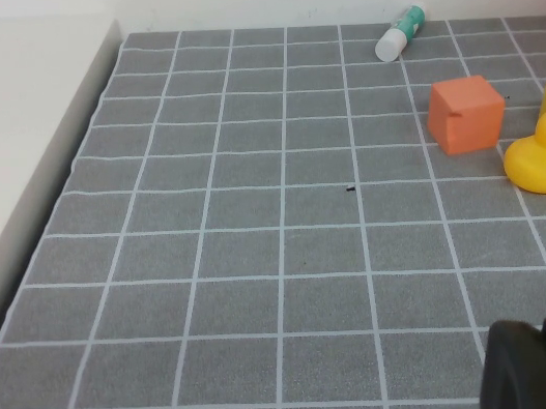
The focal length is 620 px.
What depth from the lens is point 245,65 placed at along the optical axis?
0.528m

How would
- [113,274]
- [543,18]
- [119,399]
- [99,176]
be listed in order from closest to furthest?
1. [119,399]
2. [113,274]
3. [99,176]
4. [543,18]

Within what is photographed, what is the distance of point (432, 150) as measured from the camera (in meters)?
0.419

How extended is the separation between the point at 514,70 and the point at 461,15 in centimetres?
10.2

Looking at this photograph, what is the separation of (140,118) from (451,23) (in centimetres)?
28.9

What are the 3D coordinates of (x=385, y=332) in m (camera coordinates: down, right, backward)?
(0.064, 0.056, -0.309)

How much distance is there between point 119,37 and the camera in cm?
59.6

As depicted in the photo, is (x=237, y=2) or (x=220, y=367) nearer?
(x=220, y=367)

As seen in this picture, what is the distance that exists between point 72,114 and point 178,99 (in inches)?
3.17

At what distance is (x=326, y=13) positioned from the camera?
0.573m

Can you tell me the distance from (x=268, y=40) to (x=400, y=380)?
36.0cm

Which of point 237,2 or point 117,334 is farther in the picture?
point 237,2

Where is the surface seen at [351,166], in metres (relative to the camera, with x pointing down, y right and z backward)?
(-0.025, 0.052, -0.413)

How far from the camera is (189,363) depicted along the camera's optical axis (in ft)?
0.998

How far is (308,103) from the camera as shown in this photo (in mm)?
477

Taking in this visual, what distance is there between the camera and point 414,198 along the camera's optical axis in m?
0.384

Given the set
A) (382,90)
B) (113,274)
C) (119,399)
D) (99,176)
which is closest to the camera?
(119,399)

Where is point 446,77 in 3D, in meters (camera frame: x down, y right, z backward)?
(-0.100, 0.136, -0.490)

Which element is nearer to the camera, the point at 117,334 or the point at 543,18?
the point at 117,334

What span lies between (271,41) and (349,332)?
326 millimetres

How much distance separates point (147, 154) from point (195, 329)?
16.3cm

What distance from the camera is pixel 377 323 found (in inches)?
12.34

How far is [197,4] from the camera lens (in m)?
0.577
